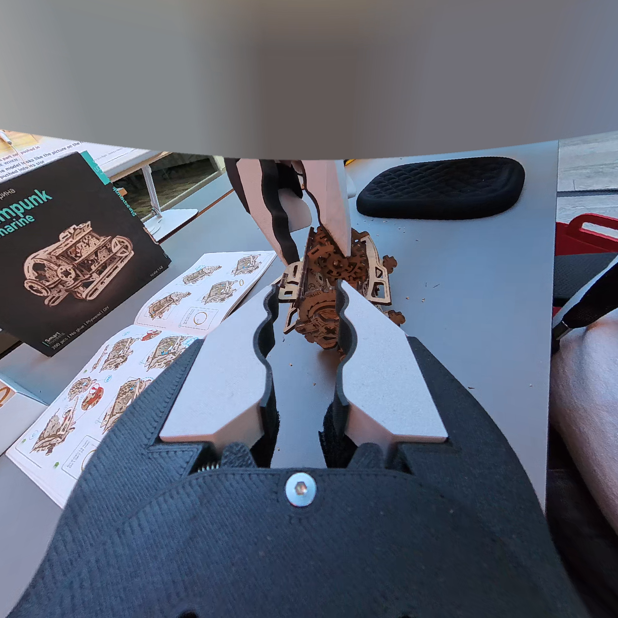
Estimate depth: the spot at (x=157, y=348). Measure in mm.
261 mm
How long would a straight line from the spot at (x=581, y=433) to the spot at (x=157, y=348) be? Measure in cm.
34.8 cm
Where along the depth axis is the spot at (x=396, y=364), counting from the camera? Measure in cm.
8.3 cm
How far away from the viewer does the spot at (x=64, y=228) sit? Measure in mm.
308 mm
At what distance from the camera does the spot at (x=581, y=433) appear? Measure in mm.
173 mm
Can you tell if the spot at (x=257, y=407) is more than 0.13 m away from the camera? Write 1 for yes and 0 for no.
0
